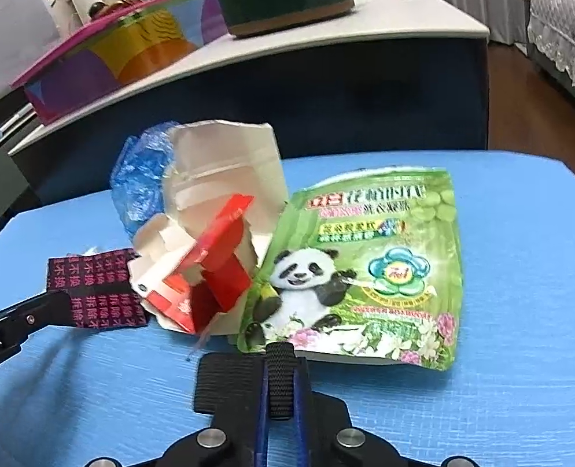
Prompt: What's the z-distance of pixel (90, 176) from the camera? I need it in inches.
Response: 15.3

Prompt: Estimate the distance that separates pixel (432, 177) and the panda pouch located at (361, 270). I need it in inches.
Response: 3.0

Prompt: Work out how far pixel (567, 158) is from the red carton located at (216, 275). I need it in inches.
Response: 39.1

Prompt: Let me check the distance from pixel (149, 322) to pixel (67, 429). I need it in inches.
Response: 3.4

